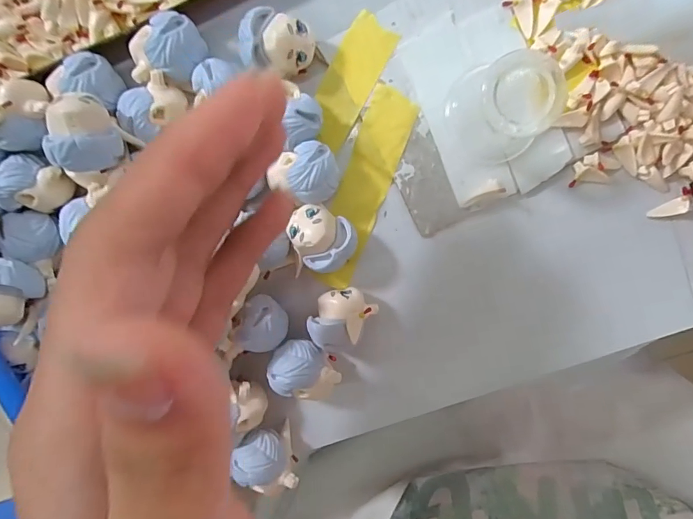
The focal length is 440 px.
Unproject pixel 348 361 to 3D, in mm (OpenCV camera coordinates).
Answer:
(1, 44, 191)

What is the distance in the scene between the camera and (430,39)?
17.0cm

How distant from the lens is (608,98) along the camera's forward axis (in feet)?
0.559

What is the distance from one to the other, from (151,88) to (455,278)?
14.4 centimetres

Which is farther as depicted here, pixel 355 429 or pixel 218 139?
pixel 355 429

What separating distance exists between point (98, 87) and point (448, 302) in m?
0.164

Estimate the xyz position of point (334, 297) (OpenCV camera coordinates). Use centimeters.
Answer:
(-0.5, 1.5, 17.4)

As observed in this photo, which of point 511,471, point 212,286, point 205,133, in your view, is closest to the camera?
point 205,133

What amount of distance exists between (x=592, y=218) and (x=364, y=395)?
0.123 m

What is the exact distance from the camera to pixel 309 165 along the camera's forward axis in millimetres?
160

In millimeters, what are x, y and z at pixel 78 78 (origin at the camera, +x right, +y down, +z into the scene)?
(-99, -67, 162)

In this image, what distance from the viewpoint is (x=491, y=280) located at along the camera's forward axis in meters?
0.191

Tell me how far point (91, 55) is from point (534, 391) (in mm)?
307

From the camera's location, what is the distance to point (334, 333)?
168 mm

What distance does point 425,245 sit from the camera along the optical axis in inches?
7.32

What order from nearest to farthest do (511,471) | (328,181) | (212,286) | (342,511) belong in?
(212,286)
(328,181)
(511,471)
(342,511)

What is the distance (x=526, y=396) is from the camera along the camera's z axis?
29.2 cm

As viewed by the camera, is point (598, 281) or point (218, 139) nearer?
point (218, 139)

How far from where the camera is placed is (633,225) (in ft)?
0.590

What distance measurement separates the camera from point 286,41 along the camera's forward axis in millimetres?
157

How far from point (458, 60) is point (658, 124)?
0.083 meters

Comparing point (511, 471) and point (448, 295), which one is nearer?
point (448, 295)

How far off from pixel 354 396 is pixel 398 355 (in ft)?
0.089
